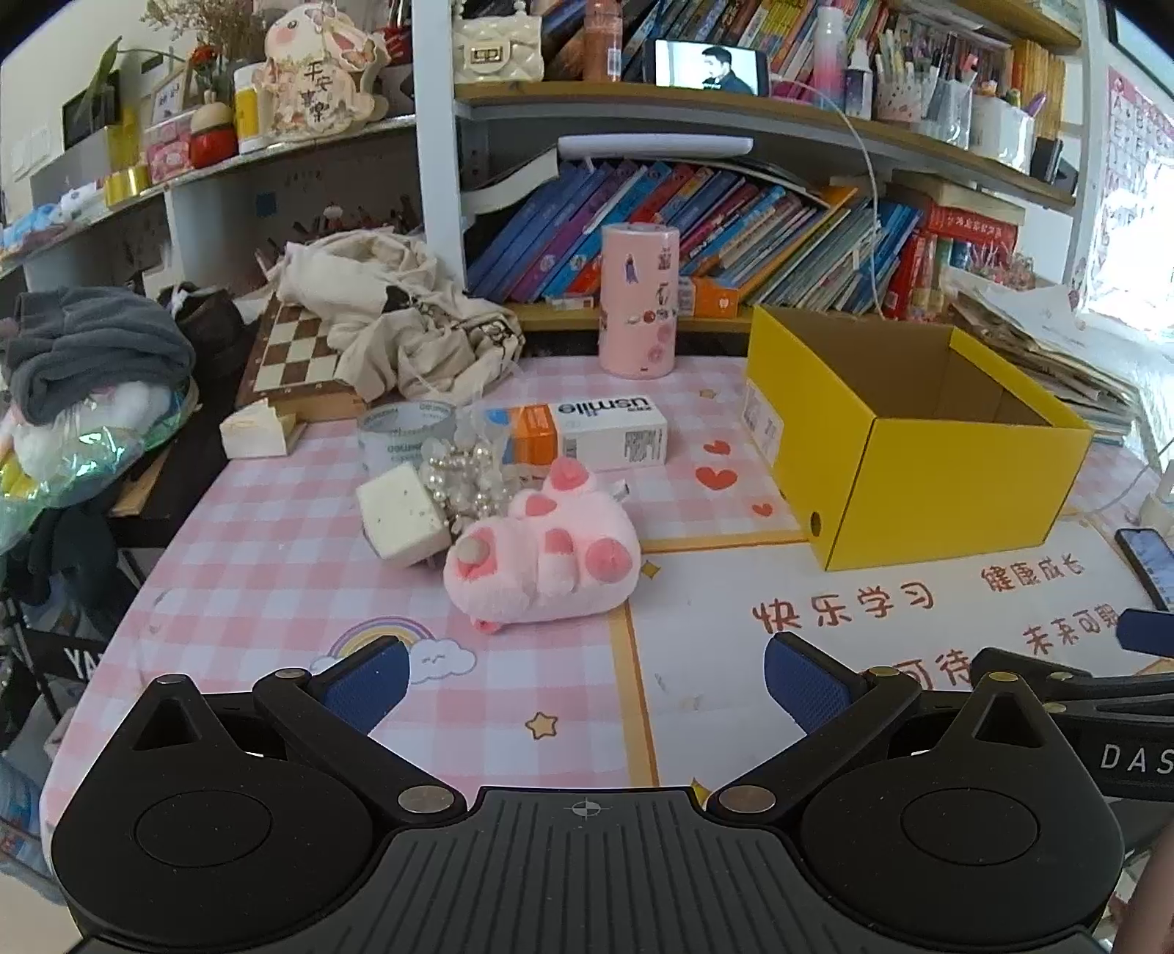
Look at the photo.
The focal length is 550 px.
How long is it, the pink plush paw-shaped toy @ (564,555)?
0.102 m
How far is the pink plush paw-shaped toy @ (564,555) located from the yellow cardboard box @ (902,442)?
0.208 m
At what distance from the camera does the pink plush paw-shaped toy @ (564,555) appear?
0.275 m
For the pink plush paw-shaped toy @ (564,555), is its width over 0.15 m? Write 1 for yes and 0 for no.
0
